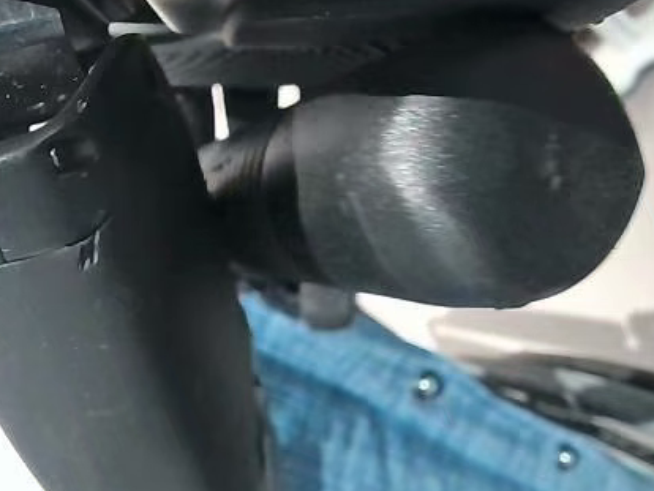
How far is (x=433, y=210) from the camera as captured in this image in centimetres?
6.1

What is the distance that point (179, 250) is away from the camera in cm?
6.7

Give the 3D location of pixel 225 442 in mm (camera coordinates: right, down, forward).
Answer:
(-17, 33, 79)

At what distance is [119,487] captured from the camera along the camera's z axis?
0.236ft

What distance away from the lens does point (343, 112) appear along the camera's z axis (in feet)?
0.222

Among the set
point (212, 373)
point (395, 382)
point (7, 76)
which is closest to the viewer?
point (7, 76)

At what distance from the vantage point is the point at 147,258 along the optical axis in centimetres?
6.2

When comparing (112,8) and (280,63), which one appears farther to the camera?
(280,63)

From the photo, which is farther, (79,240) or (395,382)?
(395,382)

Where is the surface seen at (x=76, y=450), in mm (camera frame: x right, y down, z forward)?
(-37, 30, 67)

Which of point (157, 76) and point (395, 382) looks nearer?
point (157, 76)

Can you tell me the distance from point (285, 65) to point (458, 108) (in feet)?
0.107

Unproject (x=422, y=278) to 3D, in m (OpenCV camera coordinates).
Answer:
(0.012, 0.004, 0.065)

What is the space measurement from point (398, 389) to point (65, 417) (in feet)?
0.540

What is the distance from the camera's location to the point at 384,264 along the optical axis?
0.220 feet

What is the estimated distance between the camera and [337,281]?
7.3 centimetres

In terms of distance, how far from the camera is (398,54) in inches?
2.56

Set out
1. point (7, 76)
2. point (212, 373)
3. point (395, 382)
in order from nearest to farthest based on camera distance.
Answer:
point (7, 76) < point (212, 373) < point (395, 382)

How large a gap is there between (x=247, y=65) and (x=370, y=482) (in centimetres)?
17.2

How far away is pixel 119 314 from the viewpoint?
6.0 centimetres

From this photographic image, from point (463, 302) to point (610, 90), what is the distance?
0.033m

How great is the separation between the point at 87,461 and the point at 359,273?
4.9cm
